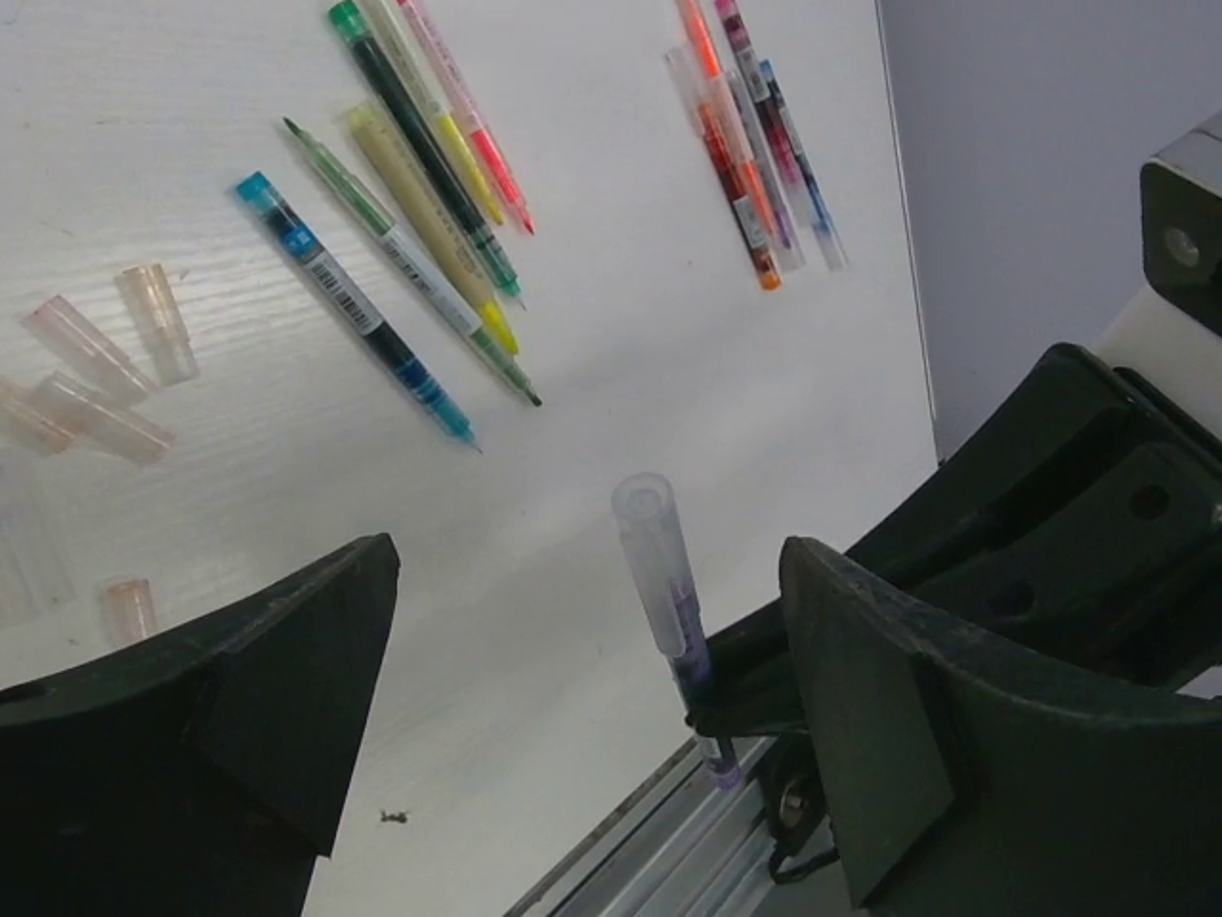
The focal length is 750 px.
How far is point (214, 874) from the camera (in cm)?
8.4
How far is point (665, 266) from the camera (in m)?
0.375
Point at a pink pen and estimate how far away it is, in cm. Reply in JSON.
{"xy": [447, 71], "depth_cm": 27.5}
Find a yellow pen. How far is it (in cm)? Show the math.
Pixel: (375, 134)
Edge pixels: (357, 107), (518, 348)
Size in pixels = √((518 - 357)² + (348 - 107)²) = 290 px
Physical size ≈ 10.2 cm
Depth = focal length × physical size / size in pixels = 750 × 10.2 / 290 = 26.4 cm
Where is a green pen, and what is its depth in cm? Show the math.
Pixel: (350, 190)
Edge pixels: (289, 119), (538, 406)
Size in pixels = √((538 - 289)² + (406 - 119)²) = 380 px
Physical size ≈ 13.5 cm
Depth = focal length × physical size / size in pixels = 750 × 13.5 / 380 = 26.6 cm
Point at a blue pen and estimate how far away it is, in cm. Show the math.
Pixel: (256, 190)
Edge pixels: (247, 180), (474, 446)
Size in pixels = √((474 - 247)² + (446 - 180)²) = 350 px
Physical size ≈ 11.7 cm
Depth = focal length × physical size / size in pixels = 750 × 11.7 / 350 = 25.1 cm
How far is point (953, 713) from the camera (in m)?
0.077
